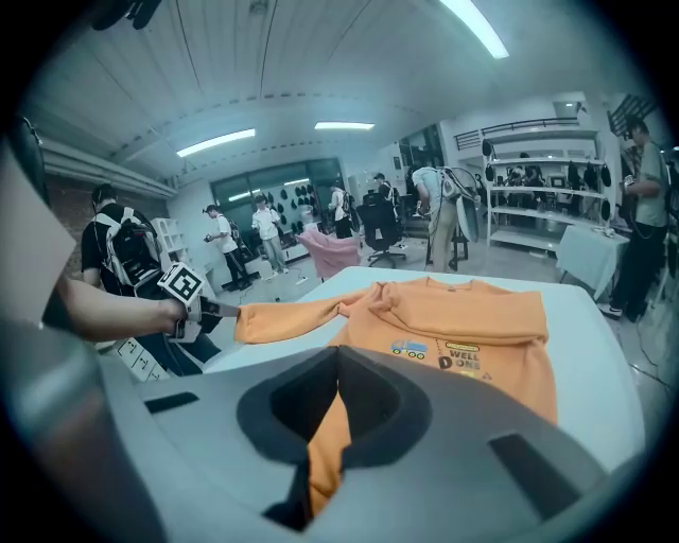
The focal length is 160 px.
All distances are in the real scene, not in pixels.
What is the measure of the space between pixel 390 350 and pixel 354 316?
0.100 meters

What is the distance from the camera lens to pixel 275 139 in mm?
2708

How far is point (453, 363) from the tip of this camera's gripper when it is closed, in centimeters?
21.4

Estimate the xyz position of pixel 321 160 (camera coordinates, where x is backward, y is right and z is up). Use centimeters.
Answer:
(-401.2, -48.3, 307.8)

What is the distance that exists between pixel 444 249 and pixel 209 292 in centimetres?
392.8

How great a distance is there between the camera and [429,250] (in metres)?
2.081

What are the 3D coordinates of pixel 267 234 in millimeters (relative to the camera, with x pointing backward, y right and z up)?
(-2982, -1412, 678)

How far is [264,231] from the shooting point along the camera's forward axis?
295.1cm

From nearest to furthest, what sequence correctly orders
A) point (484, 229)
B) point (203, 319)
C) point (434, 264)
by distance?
point (203, 319)
point (434, 264)
point (484, 229)

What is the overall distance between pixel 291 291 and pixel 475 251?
3.070 metres

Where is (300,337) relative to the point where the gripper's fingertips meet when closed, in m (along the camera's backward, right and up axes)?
(-0.228, -0.078, -0.100)

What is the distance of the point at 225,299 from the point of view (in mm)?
2729

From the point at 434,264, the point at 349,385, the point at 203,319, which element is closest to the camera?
the point at 349,385

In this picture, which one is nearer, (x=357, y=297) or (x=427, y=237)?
(x=357, y=297)

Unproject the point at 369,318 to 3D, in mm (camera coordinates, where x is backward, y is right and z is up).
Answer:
(-313, 62, -101)

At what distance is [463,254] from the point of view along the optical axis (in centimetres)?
208.2

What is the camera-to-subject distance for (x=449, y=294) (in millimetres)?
327

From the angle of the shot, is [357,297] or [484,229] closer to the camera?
[357,297]

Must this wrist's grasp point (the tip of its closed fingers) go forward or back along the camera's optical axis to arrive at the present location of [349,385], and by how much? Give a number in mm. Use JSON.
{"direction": "back", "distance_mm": 25}

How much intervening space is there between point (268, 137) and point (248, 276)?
3.183 m

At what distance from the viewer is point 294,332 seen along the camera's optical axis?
0.339 metres

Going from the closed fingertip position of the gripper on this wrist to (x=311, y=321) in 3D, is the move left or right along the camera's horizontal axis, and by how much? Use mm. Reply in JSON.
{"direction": "left", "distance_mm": 57}

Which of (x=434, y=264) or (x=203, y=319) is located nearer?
(x=203, y=319)

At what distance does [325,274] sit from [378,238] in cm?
96.2

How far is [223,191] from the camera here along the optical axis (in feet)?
10.476

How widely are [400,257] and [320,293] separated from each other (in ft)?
7.982

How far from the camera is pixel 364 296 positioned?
38.2 cm
